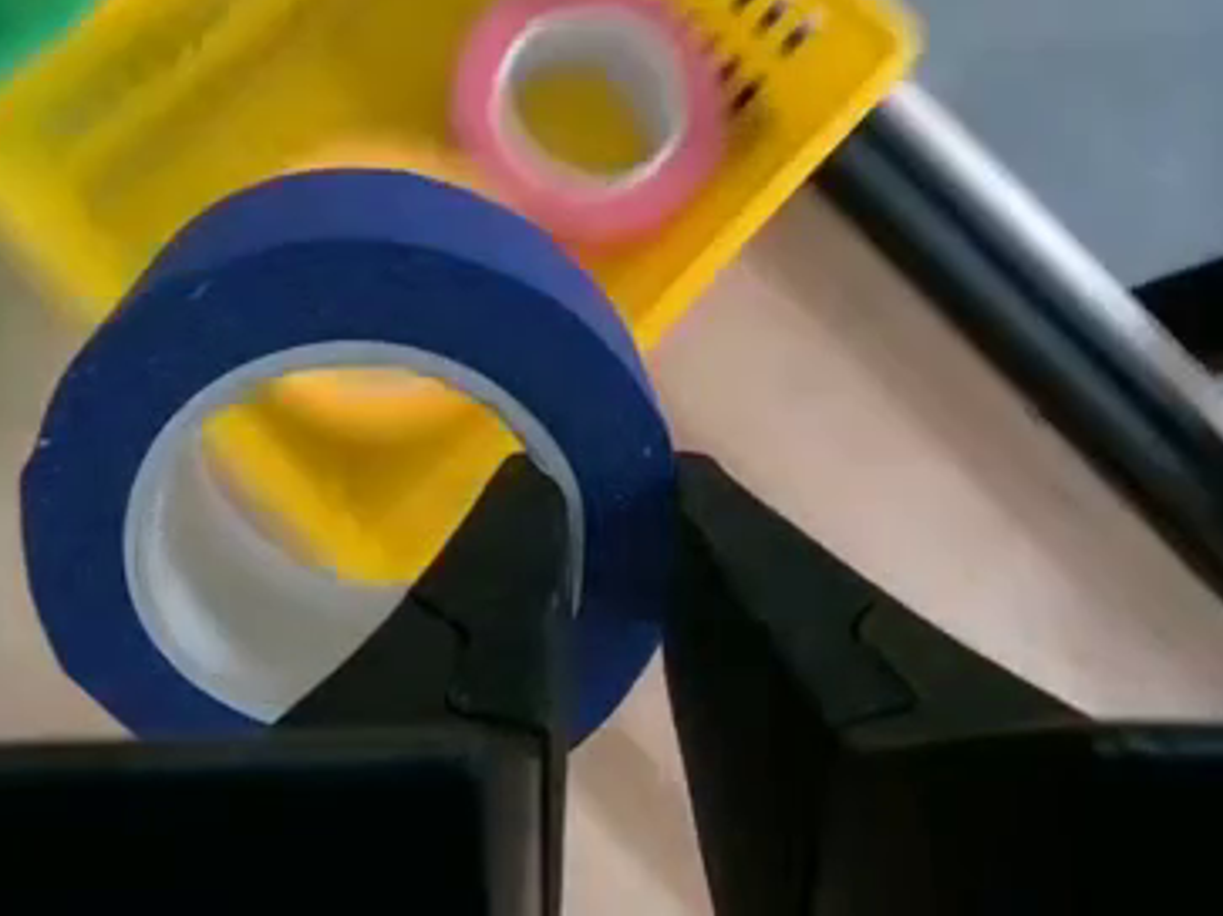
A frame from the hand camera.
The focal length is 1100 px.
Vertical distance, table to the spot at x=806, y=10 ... 48 millimetres
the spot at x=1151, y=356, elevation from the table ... 19 millimetres
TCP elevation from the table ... 131 millimetres
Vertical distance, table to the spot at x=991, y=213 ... 17 millimetres
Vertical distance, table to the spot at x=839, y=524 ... 0 millimetres
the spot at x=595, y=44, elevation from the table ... 20 millimetres
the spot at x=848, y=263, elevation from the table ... 0 millimetres
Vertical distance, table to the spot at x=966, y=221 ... 17 millimetres
